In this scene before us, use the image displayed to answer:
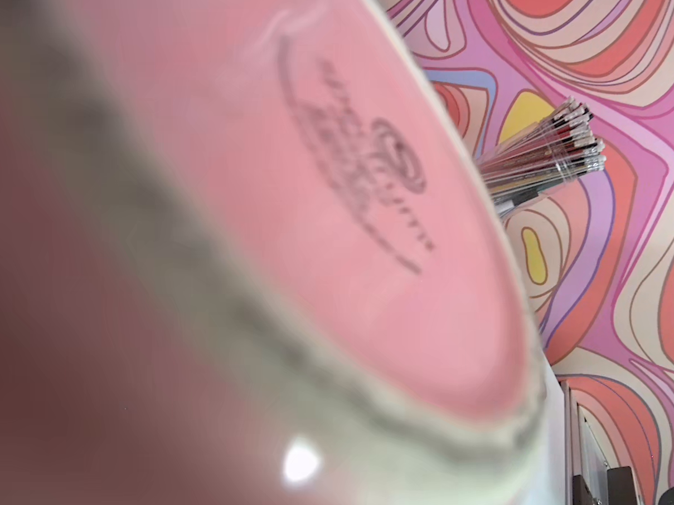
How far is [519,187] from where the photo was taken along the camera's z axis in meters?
0.424

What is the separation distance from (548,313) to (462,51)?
0.437 m

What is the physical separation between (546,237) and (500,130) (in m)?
0.182

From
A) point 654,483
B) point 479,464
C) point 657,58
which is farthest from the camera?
point 654,483

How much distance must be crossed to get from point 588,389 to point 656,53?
0.495 metres

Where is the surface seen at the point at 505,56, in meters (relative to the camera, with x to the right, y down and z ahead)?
(0.270, -0.292, 0.563)

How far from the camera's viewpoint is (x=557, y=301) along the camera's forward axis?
1.874 ft

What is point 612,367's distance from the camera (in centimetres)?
53.8

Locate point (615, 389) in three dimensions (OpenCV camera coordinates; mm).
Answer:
(464, 214, 540)

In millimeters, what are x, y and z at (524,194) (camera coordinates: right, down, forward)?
(232, -68, 427)

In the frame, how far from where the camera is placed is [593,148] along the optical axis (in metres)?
0.371

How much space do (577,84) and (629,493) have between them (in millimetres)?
564

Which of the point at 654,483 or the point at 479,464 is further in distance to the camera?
the point at 654,483

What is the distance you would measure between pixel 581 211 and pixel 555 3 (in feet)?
0.960

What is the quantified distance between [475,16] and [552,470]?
2.027 ft

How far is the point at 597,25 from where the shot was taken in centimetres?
48.7

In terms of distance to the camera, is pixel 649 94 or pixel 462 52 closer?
pixel 649 94

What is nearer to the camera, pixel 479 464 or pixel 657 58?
pixel 479 464

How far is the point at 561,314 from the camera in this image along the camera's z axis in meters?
0.571

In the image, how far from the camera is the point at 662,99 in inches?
17.89

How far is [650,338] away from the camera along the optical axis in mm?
500

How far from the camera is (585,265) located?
539 mm

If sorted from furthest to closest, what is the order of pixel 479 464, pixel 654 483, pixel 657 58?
pixel 654 483 → pixel 657 58 → pixel 479 464
